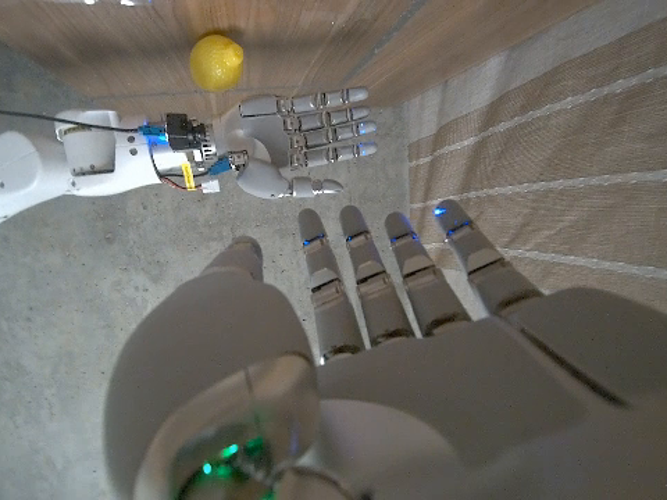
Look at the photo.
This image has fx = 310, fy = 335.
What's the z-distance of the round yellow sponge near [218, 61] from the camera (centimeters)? About 35.7 cm.
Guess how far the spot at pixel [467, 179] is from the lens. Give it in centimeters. About 67.8 cm.
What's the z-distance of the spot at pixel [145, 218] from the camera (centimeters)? About 84.0 cm.
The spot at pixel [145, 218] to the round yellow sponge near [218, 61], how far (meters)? About 0.646 m.
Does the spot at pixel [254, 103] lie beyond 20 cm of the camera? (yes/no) Yes.
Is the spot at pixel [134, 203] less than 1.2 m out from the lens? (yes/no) Yes.
